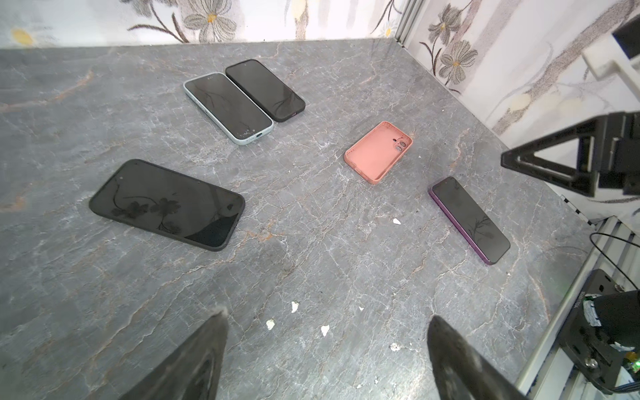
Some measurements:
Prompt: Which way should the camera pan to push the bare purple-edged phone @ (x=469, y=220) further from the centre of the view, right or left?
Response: left

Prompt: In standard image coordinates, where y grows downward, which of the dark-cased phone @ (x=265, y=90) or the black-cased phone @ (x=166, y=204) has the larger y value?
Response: the black-cased phone

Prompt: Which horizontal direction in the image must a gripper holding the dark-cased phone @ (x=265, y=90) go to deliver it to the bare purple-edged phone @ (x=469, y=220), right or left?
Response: right

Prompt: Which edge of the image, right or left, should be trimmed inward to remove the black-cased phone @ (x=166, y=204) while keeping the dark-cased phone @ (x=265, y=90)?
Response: left

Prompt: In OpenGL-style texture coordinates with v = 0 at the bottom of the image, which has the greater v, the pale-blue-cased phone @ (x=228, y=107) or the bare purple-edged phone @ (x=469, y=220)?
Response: the pale-blue-cased phone

